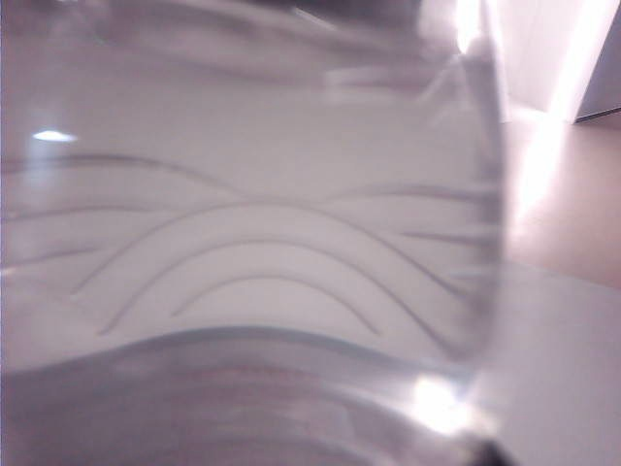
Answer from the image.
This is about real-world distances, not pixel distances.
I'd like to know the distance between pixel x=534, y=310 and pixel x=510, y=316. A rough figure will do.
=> 2 centimetres
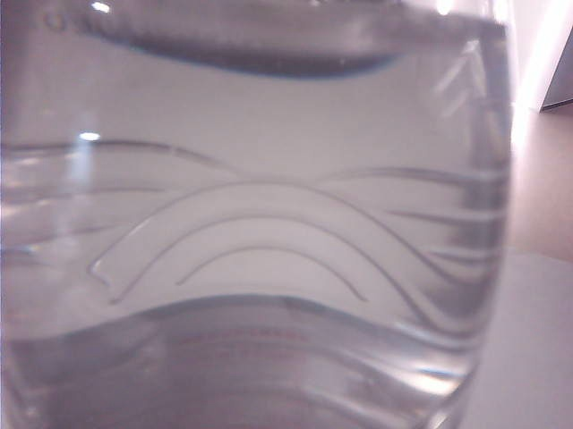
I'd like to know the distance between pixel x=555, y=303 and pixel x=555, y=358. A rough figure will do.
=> 6 centimetres
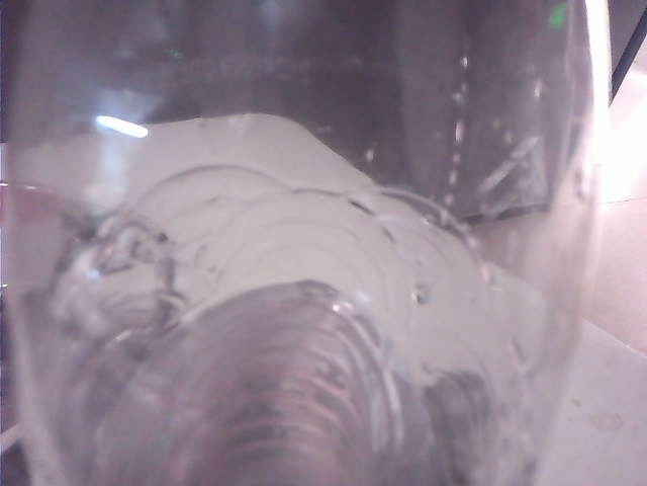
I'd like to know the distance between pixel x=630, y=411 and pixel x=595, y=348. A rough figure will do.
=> 5 centimetres
